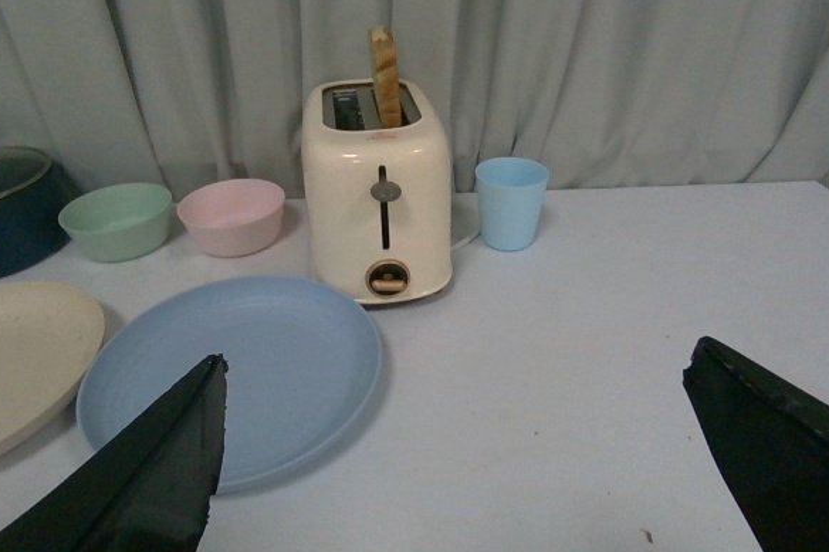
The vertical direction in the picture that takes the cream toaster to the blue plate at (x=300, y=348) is down.
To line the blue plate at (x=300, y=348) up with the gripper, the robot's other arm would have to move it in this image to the right.
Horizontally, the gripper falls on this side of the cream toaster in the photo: right
